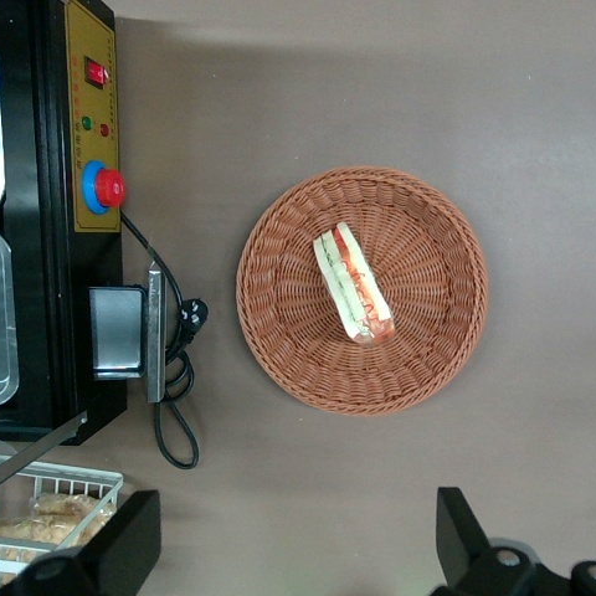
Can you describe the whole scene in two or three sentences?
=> A round woven basket holding a wrapped item with white, green and red layers sits on a plain grey surface. To the left is a black machine with a gold control panel and a black power cable, and below it is a white basket with packaged items inside. Dark gripper parts show along the bottom edge.
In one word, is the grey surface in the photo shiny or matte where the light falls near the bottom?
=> Shiny
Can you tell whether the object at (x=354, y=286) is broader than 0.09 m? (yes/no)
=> no
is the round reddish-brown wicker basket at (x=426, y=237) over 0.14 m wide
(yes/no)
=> yes
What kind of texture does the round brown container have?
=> It has a woven wicker texture.
